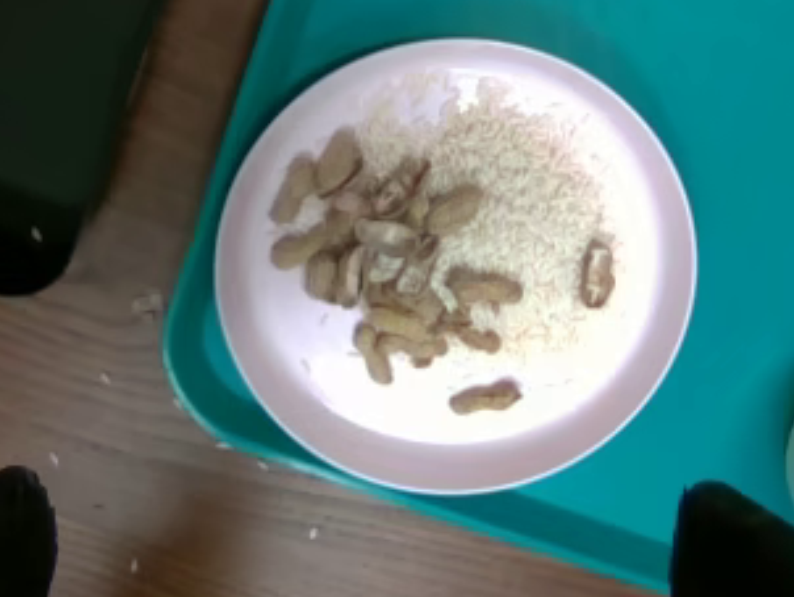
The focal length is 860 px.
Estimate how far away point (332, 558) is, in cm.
39.0
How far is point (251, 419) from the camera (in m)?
0.366
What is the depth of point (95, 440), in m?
0.377
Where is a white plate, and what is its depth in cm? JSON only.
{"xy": [382, 432], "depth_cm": 36.5}
